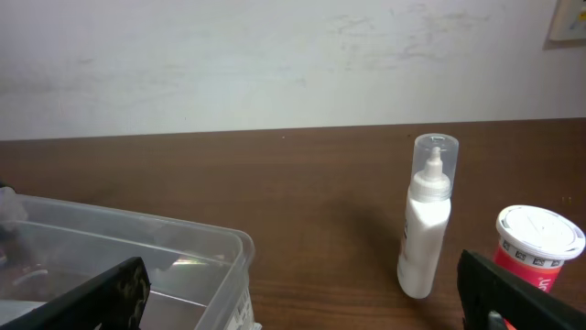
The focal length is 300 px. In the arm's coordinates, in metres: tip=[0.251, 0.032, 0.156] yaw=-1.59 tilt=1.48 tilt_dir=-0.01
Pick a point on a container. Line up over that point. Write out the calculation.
Container: at (542, 238)
Where the gripper would land: below the image
Error right in the image ~ 0.148 m
Error up in the image ~ 0.070 m
Image right, in the arm's axes = (cos(yaw), sin(yaw)) = (cos(-1.59), sin(-1.59)) = (-0.019, -1.000)
Image up, in the arm's axes = (-sin(yaw), cos(yaw)) = (1.000, -0.019)
Move = error right * image right + error up * image up = 0.148 * (-0.019, -1.000) + 0.070 * (1.000, -0.019) = (0.067, -0.149) m
Target = tip + move = (0.251, 0.032) + (0.067, -0.149) = (0.318, -0.117) m
Length of the move = sqrt(0.067**2 + (-0.149)**2) = 0.163 m
Lined up before moving (within 0.02 m)? 0.163 >= 0.02, so no
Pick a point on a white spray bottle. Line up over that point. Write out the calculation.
White spray bottle: at (430, 200)
Where the gripper would land: below the image
Error right in the image ~ 0.099 m
Error up in the image ~ 0.114 m
Image right, in the arm's axes = (cos(yaw), sin(yaw)) = (cos(-1.59), sin(-1.59)) = (-0.019, -1.000)
Image up, in the arm's axes = (-sin(yaw), cos(yaw)) = (1.000, -0.019)
Move = error right * image right + error up * image up = 0.099 * (-0.019, -1.000) + 0.114 * (1.000, -0.019) = (0.112, -0.101) m
Target = tip + move = (0.251, 0.032) + (0.112, -0.101) = (0.363, -0.069) m
Length of the move = sqrt(0.112**2 + (-0.101)**2) = 0.151 m
Lined up before moving (within 0.02 m)? 0.151 >= 0.02, so no
